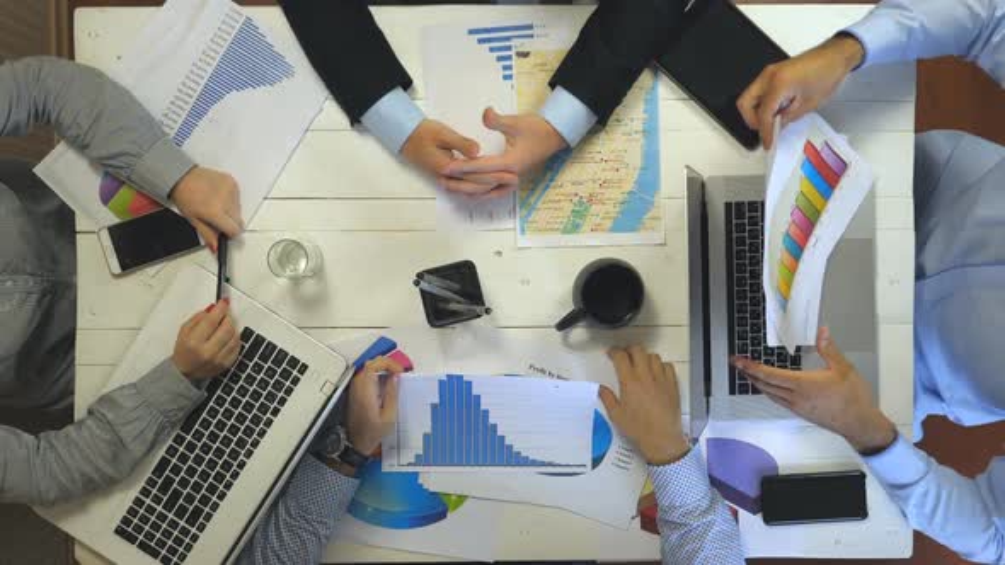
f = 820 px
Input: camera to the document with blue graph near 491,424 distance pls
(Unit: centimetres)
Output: 114.7cm.
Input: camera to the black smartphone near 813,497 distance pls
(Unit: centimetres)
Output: 116.7cm.
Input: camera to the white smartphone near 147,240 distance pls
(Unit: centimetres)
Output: 113.4cm.
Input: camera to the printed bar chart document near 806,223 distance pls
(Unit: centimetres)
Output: 99.1cm.
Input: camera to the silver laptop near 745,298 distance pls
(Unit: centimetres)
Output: 114.3cm.
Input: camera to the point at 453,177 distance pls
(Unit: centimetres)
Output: 112.2cm.
